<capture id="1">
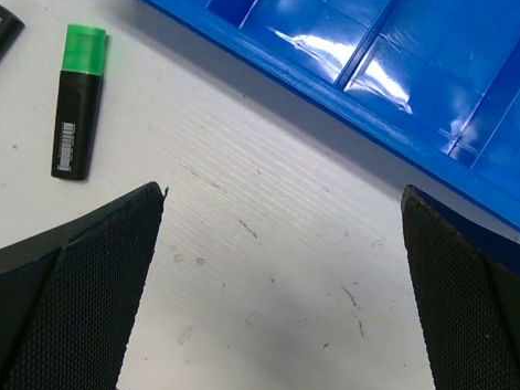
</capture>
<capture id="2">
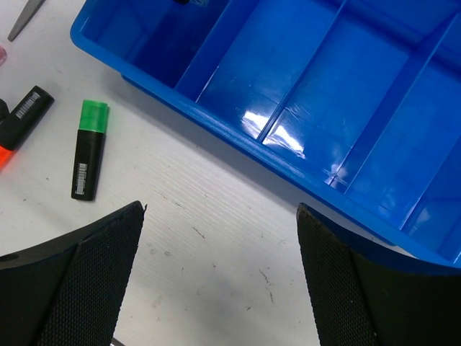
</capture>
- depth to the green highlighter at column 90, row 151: 29 centimeters.
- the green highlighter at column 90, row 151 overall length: 11 centimeters.
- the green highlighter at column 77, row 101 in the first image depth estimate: 29 centimeters.
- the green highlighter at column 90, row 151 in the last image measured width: 3 centimeters.
